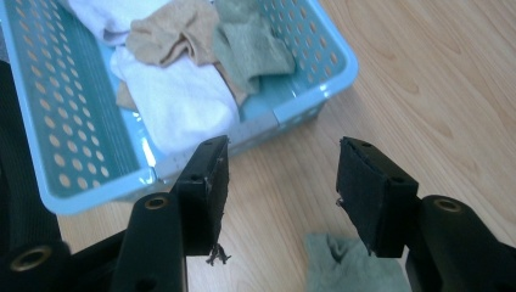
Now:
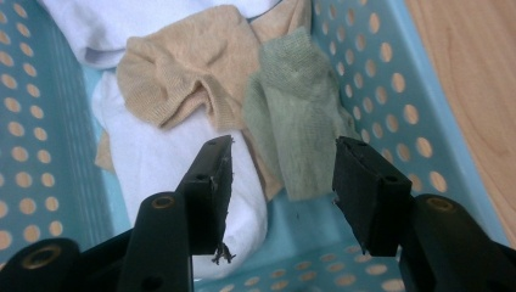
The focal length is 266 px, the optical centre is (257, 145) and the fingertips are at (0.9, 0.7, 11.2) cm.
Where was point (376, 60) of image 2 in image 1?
out of view
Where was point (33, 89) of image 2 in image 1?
[70, 60]
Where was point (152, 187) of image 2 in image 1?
[159, 100]
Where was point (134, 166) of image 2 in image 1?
[145, 90]
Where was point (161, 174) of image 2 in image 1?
[163, 91]
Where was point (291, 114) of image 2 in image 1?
[239, 33]
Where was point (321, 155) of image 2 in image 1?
[261, 52]
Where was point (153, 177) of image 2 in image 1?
[158, 94]
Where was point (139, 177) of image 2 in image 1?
[148, 96]
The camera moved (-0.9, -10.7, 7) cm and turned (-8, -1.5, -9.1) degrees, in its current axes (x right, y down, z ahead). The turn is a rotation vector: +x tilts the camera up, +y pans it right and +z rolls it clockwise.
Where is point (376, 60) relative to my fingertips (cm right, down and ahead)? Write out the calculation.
Match in image 1: out of view, so can't triangulate
Depth ≈ 12.7 cm
Right of the camera = (x - centre x) × depth / focal length = (376 - 257) × 12.7 / 266 = 5.7 cm
Down from the camera = (y - centre y) × depth / focal length = (60 - 145) × 12.7 / 266 = -4.1 cm
Offset = (right, down, depth) - fingertips = (5.7, -4.1, 12.7) - (0.9, 0.7, 11.2) = (4.8, -4.8, 1.5) cm
Between the fingers? no
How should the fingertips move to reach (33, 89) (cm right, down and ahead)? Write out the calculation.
Match in image 1: (70, 60)
Lens distortion: small
Without the rotation = (70, 60) rotated by (8, 1.5, 9.1) degrees = (88, -11)
Disparity in y = -11 - 89 = -100 px
Pixels from centre = -11 - 145 = -156 px
Depth = (focal length × move down - pixels from centre × move ahead) / disparity = (266 × (-10.7) - (-156) × 7) / (-100) = (-2846.2 - (-1092)) / (-100) = -1754.2 / (-100) = 17.5 cm
Right of the camera ≈ -14.9 cm
Down from the camera ≈ -3.8 cm
Offset = (right, down, depth) - fingertips = (-14.9, -3.8, 17.5) - (0.9, 0.7, 11.2) = (-15.8, -4.5, 6.3) cm
Between the fingers? no
